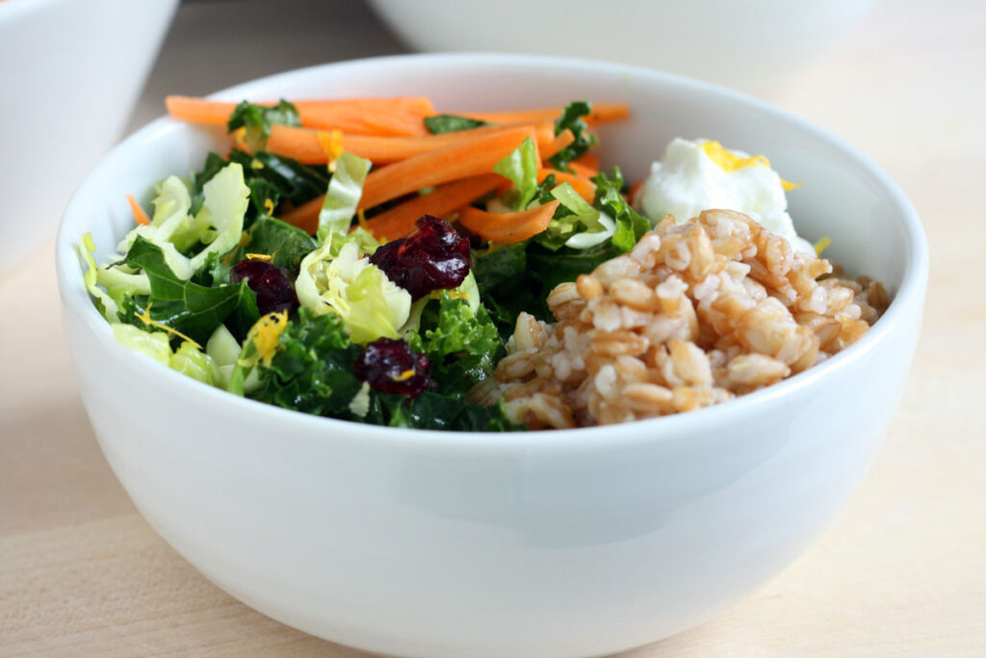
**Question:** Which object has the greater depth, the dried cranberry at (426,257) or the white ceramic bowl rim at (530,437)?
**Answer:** dried cranberry

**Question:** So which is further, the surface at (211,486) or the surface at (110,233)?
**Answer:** surface at (110,233)

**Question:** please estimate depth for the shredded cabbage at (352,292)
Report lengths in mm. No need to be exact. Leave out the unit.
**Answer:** 266

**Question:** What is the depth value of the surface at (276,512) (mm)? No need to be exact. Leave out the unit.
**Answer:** 234

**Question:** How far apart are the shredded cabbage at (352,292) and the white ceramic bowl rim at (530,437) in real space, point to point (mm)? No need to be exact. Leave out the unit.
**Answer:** 56

